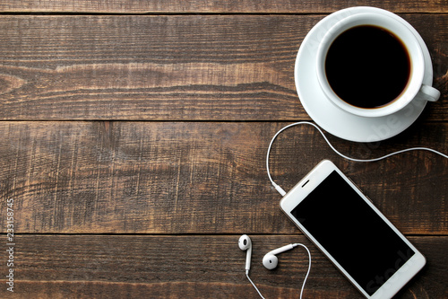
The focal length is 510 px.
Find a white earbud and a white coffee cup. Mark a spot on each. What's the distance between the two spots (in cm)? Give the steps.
White earbud: pixel (245, 247), depth ~ 53.8 cm
White coffee cup: pixel (414, 58), depth ~ 48.0 cm
Difference in the image plane ~ 24.4 cm
Depth difference = 53.8 - 48.0 = 5.8 cm
Straight-line distance = sqrt(difference in the image plane**2 + depth difference**2) = sqrt(24.4**2 + 5.8**2) = 25.1 cm
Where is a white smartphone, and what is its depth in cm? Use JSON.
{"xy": [351, 232], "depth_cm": 53.6}
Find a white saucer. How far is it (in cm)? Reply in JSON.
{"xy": [337, 114], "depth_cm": 50.8}
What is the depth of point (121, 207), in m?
0.554
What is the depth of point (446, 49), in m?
0.541
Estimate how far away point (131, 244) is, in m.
0.553
